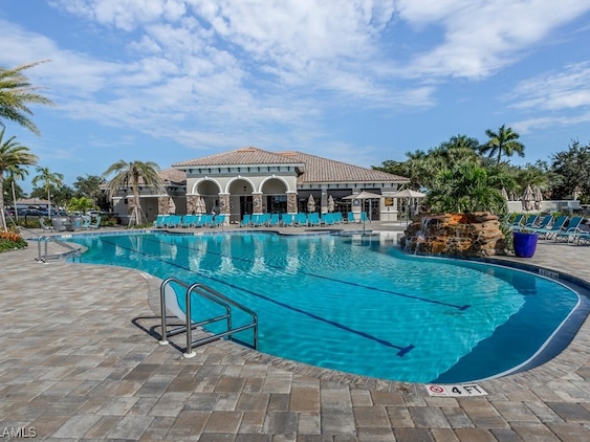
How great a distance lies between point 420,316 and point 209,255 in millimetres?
9430

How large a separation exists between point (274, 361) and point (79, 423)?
1.68 meters

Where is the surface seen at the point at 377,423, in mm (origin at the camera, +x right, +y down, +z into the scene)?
(583, 1427, 2551)

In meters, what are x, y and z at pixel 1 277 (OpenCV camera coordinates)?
(-6.67, 1.27, 8.35)

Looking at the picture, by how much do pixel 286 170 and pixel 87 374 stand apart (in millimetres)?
23190

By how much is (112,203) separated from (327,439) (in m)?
32.5

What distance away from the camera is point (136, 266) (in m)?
11.7

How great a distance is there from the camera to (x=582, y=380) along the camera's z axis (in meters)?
3.11

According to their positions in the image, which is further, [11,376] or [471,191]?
[471,191]

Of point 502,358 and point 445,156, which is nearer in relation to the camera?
point 502,358

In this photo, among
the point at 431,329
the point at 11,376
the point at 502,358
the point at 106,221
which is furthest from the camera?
the point at 106,221

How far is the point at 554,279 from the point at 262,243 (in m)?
11.5

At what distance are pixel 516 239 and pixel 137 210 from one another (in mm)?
23303

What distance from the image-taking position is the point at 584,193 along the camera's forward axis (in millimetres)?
39286

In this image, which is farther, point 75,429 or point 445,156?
point 445,156

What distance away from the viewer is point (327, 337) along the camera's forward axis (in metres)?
5.41

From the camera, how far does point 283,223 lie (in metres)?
24.1

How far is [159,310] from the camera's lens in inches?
216

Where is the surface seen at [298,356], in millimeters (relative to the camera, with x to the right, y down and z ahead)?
(41, 1789, 4794)

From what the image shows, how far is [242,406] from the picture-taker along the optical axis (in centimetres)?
281

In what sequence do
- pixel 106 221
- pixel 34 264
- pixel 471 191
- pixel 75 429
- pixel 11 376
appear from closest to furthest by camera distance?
1. pixel 75 429
2. pixel 11 376
3. pixel 34 264
4. pixel 471 191
5. pixel 106 221

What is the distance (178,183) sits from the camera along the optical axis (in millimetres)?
29283

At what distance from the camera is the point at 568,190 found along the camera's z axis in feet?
130
